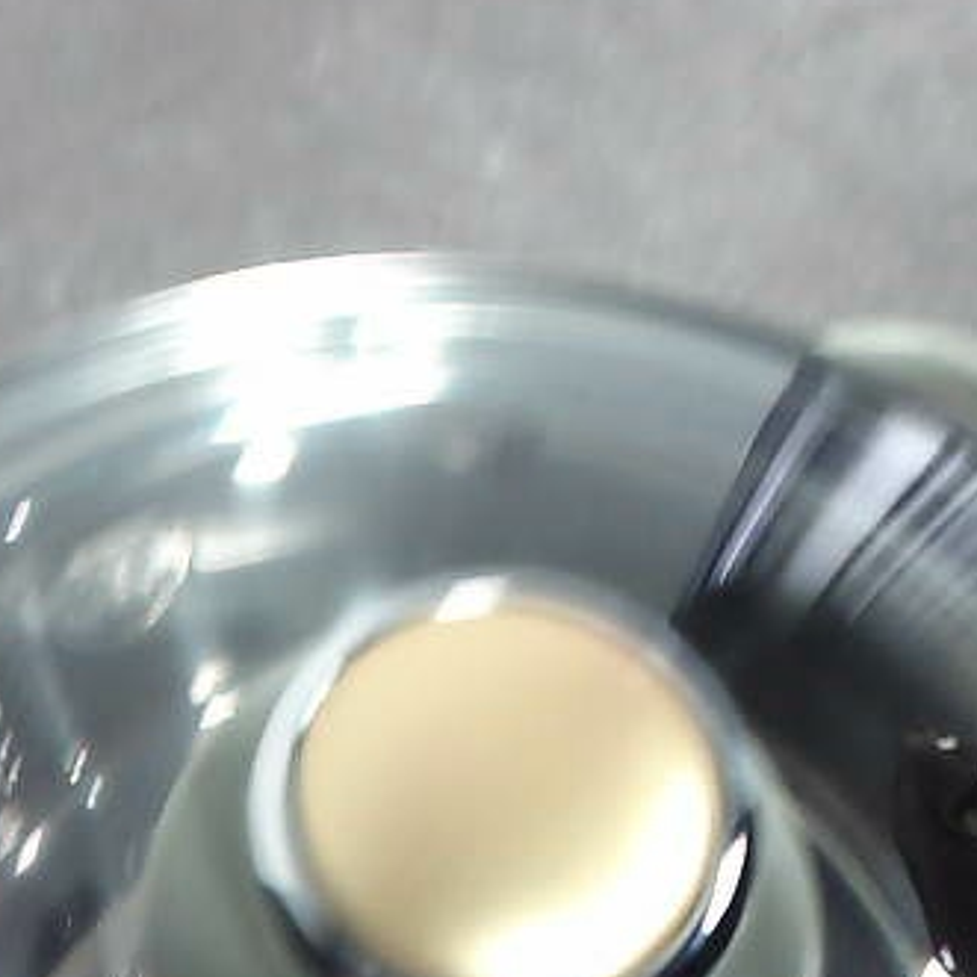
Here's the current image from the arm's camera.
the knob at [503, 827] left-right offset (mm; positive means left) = -5
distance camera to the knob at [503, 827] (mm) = 128
